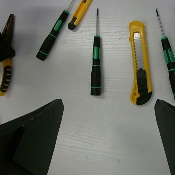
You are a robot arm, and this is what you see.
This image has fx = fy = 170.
Query: Tell me the sideways offset of the slim black-green driver located at x=95, y=64 relative to the end effector. Report lengths in m. Just the number. Use signs: + is left.
Result: 0.019
Query: Verify: TCP axis passes within 0.028 m of the yellow knife located at x=141, y=64. True or false?
Result: false
Query: What distance is the yellow knife located at x=141, y=64 from the camera at in m? Just the number.
Result: 0.248
Query: Tell me whether the jaws would still fall short of the slim black-green driver located at x=95, y=64 once pushed 0.05 m along their axis. True or false?
Result: true
